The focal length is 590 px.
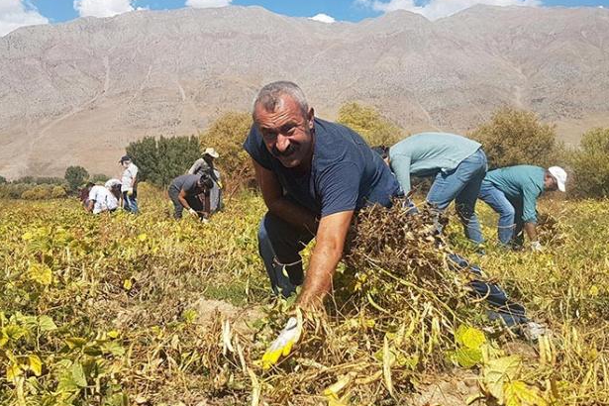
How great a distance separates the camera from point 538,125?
38204mm

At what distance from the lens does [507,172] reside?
6.44m

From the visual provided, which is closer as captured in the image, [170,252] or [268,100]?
[268,100]

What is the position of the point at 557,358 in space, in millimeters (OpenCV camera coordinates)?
(994, 614, 2317)

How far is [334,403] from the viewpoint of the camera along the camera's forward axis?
5.27 feet

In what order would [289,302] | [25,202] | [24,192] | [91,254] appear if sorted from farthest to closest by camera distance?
[24,192]
[25,202]
[91,254]
[289,302]

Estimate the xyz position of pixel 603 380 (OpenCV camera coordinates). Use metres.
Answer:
(1.08, 0.64, 2.11)

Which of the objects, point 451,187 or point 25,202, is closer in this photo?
point 451,187

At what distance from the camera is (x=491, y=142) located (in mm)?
38358

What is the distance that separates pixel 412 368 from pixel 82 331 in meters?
1.75

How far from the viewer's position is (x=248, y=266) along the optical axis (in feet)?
16.2

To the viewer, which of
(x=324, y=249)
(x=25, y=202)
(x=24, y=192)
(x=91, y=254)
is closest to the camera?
(x=324, y=249)

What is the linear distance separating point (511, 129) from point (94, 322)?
37.8m

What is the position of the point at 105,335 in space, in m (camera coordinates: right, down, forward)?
(-0.93, 0.62, 2.78)

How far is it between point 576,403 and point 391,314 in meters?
0.94

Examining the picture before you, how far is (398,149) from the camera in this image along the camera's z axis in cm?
513

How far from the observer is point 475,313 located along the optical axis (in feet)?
9.19

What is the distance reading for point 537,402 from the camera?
1.63 meters

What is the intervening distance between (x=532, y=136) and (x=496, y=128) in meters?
2.27

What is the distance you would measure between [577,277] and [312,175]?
6.96 ft

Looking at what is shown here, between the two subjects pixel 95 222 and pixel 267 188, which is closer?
pixel 267 188

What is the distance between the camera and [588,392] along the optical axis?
192cm

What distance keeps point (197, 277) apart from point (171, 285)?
479 mm
